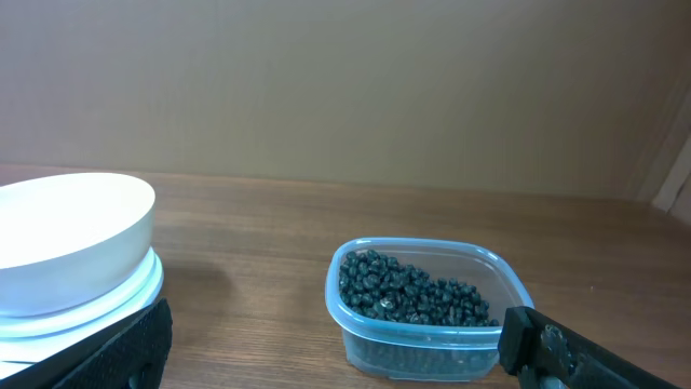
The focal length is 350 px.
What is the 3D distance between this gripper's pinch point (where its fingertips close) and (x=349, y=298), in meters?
0.182

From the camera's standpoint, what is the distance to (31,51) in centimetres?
56.3

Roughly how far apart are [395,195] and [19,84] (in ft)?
2.182

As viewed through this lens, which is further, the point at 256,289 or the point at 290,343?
the point at 256,289

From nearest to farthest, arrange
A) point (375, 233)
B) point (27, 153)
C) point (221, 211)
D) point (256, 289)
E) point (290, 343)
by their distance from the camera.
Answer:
point (290, 343), point (256, 289), point (375, 233), point (221, 211), point (27, 153)

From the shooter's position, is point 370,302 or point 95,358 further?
point 370,302

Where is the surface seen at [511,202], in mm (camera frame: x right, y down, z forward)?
(292, 15, 602)

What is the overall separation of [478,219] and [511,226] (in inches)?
1.85

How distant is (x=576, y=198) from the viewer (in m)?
0.635

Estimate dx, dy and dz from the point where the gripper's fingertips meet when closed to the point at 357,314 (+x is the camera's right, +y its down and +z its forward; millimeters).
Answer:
(11, 50, 152)

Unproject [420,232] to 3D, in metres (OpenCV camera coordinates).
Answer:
(0.112, 0.056, 0.499)

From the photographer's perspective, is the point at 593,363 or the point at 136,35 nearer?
the point at 593,363

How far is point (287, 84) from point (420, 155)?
25.6cm

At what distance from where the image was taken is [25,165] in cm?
63.8

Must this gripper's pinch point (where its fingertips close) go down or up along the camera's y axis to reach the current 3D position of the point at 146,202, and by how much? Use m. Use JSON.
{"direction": "up", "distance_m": 0.026}

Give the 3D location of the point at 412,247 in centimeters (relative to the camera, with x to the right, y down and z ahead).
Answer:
(6.8, 5.2, 33.5)

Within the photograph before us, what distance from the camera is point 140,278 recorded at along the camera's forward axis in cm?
32.4

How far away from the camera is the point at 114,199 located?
1.205 feet

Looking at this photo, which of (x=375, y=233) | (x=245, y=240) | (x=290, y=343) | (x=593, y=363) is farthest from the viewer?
(x=375, y=233)

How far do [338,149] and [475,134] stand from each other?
0.777 ft

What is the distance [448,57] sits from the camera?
54.7cm

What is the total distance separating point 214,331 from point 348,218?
257mm

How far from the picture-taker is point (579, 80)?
55.4cm

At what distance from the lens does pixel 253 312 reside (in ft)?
1.130

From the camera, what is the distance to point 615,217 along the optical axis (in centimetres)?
57.2

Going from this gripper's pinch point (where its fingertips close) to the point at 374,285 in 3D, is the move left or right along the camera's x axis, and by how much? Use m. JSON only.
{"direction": "right", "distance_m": 0.026}

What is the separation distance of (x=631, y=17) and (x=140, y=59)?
29.82 inches
